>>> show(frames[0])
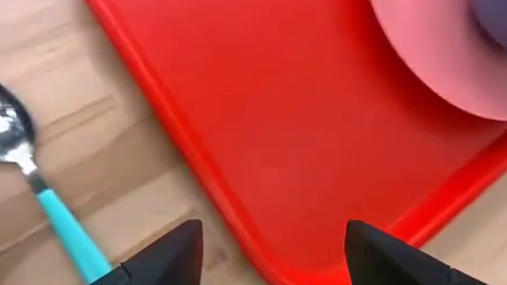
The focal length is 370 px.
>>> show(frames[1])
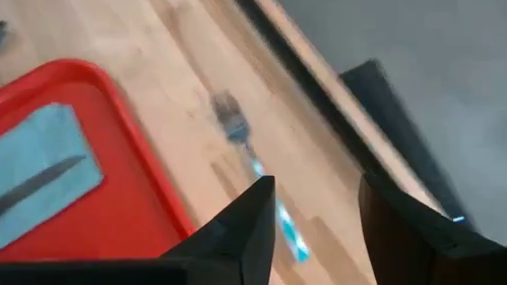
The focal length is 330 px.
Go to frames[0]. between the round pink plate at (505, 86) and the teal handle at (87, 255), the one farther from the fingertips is the round pink plate.
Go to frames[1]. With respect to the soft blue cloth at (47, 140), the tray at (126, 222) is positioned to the right in the frame.
